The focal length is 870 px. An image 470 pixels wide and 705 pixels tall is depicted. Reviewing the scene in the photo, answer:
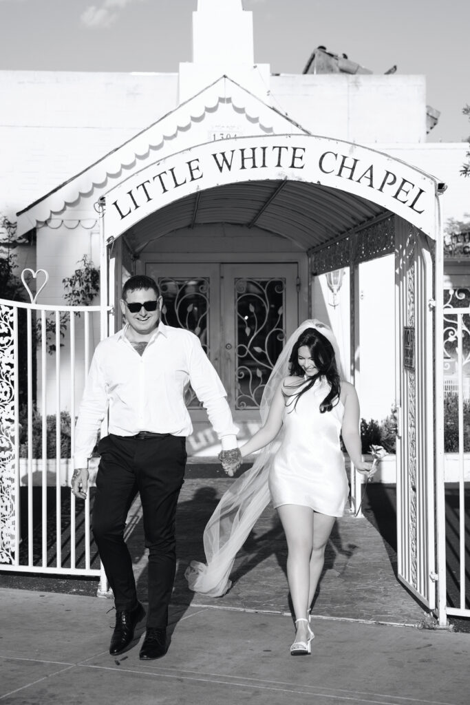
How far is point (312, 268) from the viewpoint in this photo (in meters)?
10.6

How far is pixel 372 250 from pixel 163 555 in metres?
3.85

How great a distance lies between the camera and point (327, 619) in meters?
5.66

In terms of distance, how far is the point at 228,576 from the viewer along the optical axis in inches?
248

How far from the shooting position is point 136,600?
507 centimetres

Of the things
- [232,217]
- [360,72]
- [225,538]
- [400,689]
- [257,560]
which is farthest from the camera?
[360,72]

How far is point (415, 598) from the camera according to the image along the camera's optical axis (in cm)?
615

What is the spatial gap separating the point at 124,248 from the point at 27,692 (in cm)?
502

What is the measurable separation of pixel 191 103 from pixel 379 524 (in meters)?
6.16

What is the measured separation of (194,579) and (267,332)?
6.68 m

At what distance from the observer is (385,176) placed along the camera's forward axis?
5770 mm

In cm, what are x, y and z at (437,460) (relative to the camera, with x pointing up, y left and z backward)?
(-70, -131, -566)

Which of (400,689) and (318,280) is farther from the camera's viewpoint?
(318,280)

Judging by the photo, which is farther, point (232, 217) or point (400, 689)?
point (232, 217)

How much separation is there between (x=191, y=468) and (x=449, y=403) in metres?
3.66

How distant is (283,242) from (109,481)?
7.92 meters

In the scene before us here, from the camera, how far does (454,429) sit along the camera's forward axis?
1151cm

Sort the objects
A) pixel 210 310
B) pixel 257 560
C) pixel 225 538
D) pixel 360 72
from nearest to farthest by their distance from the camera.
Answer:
pixel 225 538
pixel 257 560
pixel 210 310
pixel 360 72

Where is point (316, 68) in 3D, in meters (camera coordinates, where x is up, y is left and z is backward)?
(8.09, -2.31, -24.92)

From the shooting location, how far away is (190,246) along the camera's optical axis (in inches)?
483

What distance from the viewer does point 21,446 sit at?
11.2m

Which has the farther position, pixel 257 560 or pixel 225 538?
pixel 257 560

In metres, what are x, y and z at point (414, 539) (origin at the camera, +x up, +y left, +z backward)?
(-1.31, -1.26, -6.13)
